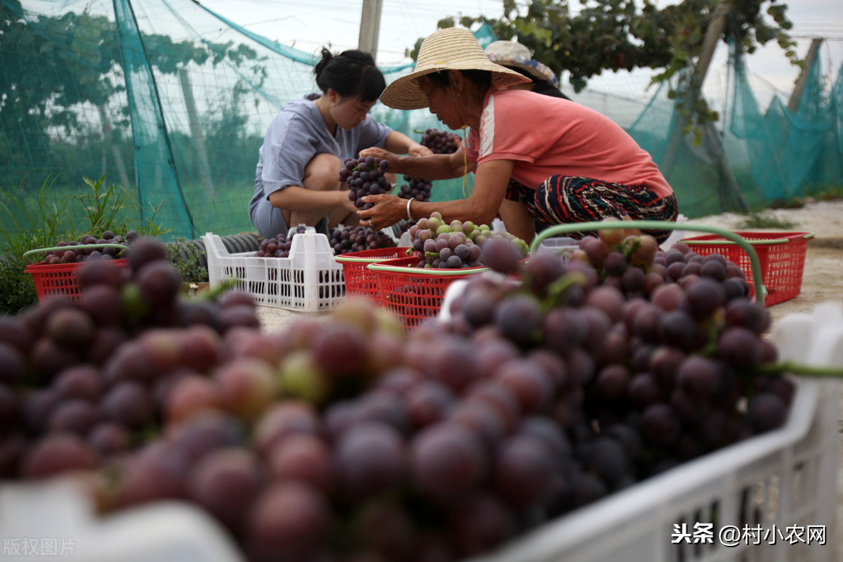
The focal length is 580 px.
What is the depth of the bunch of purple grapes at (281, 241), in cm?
315.8
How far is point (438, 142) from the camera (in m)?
3.63
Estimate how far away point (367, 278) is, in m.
2.51
